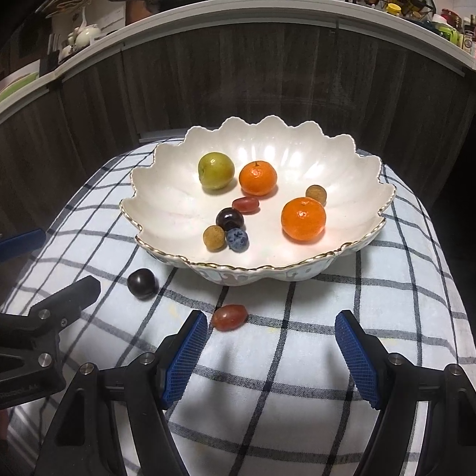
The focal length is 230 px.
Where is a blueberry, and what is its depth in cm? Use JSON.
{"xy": [236, 238], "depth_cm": 21.2}
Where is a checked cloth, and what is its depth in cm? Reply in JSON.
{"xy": [271, 402], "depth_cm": 13.8}
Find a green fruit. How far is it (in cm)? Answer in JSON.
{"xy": [216, 167], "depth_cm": 25.3}
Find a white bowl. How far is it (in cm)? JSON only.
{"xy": [171, 210], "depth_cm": 24.4}
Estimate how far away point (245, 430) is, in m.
0.123
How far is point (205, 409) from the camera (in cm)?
13.1
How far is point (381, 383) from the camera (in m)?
0.065
